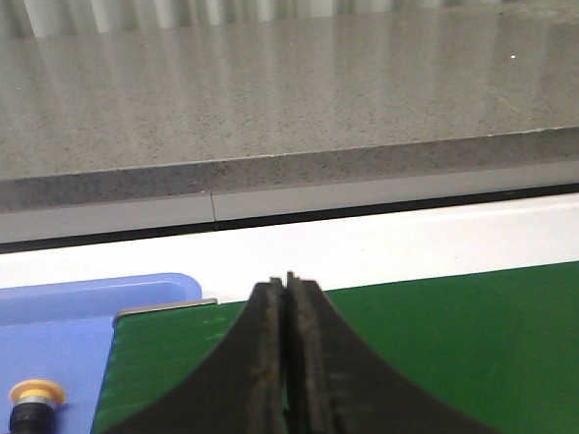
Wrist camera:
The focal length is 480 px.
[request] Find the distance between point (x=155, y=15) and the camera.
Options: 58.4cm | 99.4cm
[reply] 99.4cm
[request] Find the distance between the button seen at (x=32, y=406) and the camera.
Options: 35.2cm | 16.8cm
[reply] 35.2cm
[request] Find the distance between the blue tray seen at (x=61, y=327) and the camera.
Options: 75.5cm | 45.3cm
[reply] 45.3cm
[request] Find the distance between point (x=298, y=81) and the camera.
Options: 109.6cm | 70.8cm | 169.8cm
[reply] 70.8cm
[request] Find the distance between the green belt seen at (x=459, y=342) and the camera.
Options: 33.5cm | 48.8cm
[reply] 33.5cm
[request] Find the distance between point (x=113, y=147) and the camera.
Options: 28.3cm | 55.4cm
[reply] 55.4cm
